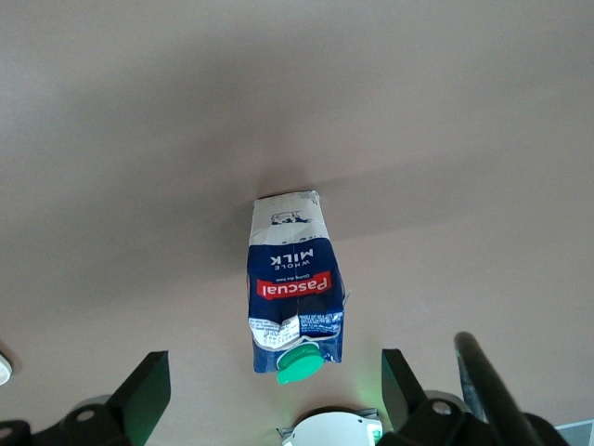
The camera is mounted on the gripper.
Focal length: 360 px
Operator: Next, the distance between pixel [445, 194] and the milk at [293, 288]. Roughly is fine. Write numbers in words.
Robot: twenty-five centimetres
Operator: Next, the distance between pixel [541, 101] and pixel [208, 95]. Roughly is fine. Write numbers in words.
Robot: thirty-four centimetres
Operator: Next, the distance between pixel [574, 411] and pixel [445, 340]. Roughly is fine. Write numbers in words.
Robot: thirty-seven centimetres
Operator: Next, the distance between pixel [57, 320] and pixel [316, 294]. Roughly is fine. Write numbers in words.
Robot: forty-three centimetres
